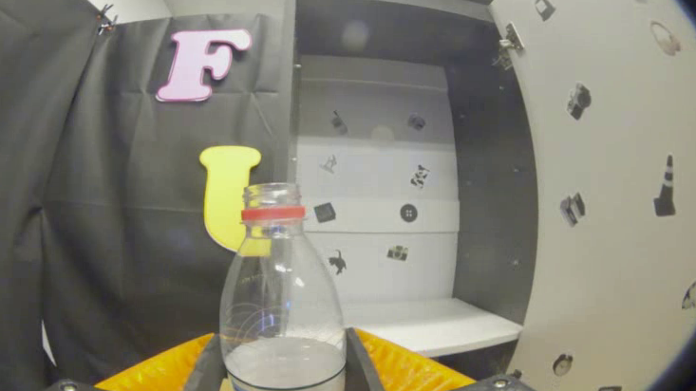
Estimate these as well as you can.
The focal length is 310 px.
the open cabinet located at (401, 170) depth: 672 mm.
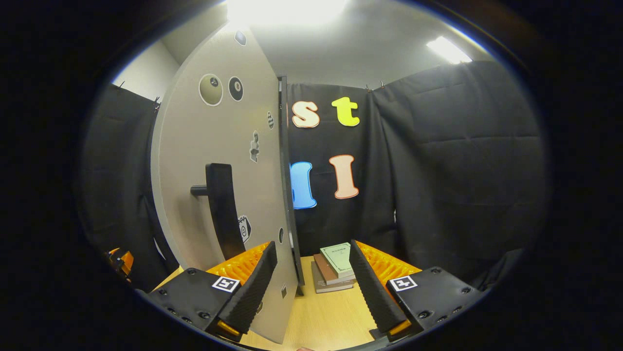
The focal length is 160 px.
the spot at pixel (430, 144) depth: 635 mm.
